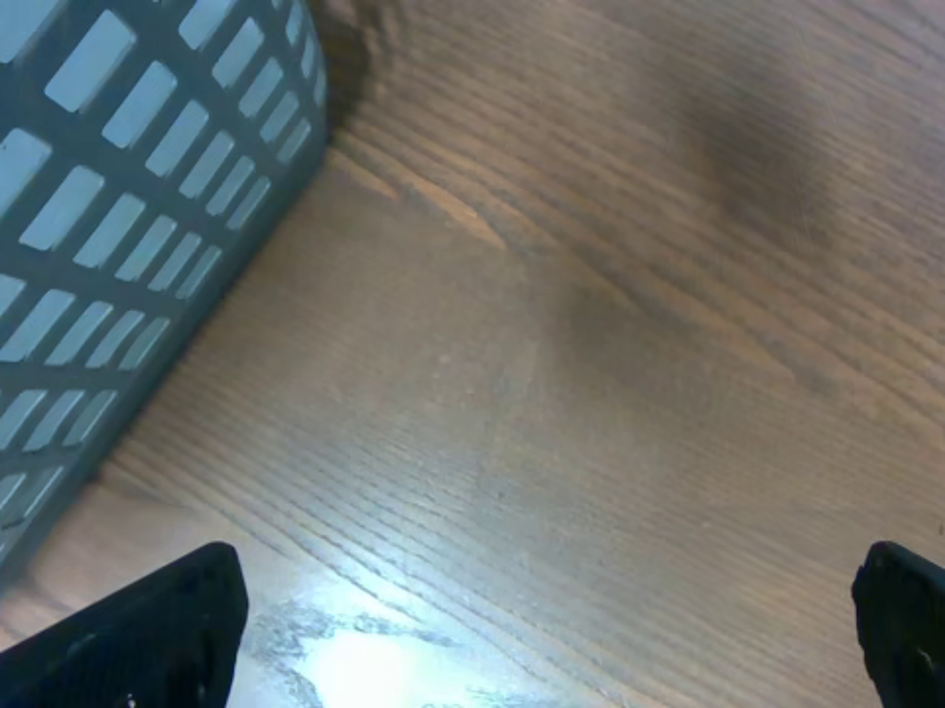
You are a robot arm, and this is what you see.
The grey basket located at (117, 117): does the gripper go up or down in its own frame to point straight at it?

up

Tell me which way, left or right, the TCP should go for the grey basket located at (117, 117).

left

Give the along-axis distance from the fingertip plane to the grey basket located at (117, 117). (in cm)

about 11.7 cm

